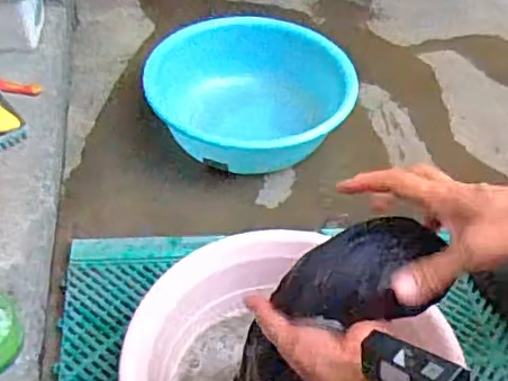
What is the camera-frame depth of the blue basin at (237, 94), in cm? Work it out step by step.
Edges: (142, 89), (359, 89)
Actual size across the line of sight: about 40.0 cm
Apparent size = 359 - 142 = 217 px
Focal length: about 650 px
Distance = focal length * actual size / apparent size = 650 * 40.0 / 217 = 119.8 cm
